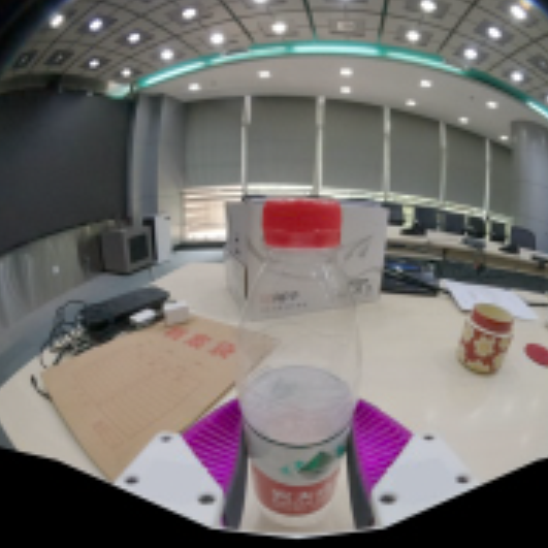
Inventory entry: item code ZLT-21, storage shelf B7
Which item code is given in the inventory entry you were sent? ZLT-21
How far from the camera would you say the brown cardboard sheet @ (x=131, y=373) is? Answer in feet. 1 foot
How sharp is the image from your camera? Somewhat soft and low-resolution
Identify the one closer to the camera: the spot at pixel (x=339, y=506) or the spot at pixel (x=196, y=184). the spot at pixel (x=339, y=506)
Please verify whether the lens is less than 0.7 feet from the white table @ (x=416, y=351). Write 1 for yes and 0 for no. 0
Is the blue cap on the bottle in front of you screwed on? The cap on the bottle is red, not blue, and it is on the bottle.
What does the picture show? A clear plastic bottle with a red cap stands between your purple-padded gripper fingers at a pale table in a meeting room, with a brown paper envelope, a white box and a red patterned jar-like container nearby.
